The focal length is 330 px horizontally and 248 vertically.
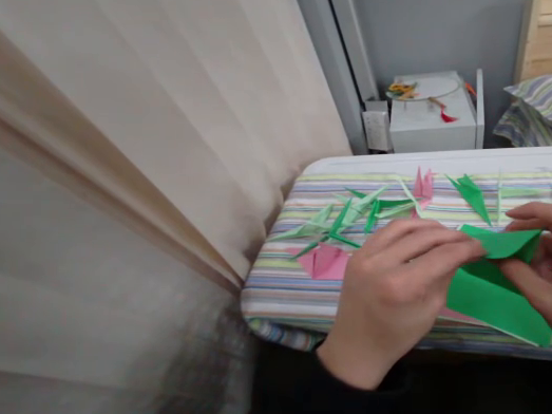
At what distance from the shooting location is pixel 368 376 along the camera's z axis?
0.693 feet

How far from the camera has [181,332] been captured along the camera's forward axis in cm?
42.0

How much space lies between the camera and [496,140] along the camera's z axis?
127.9 cm

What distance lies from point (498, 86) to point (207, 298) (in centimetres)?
140.1

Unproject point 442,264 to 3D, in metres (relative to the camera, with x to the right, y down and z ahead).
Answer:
(0.096, 0.047, 0.185)

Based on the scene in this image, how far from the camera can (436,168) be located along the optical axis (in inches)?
19.66

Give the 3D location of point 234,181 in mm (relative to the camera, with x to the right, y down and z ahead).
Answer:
(-45, -41, 442)

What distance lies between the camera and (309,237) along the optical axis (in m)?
0.484

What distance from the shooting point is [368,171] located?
1.795 feet

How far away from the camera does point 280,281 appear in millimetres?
448

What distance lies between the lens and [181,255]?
1.317 feet

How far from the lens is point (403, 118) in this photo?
87.8 centimetres

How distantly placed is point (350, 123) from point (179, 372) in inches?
33.15

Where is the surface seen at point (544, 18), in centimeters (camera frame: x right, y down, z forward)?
(75.7, -75.3, 74.3)
